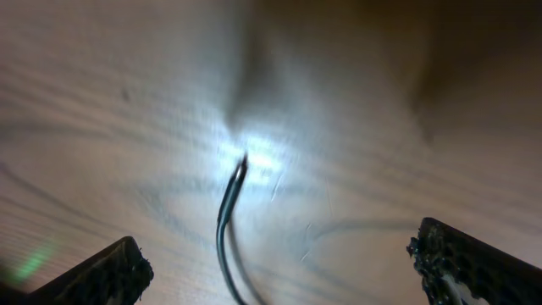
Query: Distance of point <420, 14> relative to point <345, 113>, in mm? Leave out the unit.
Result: 48
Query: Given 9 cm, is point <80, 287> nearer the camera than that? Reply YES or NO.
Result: YES.
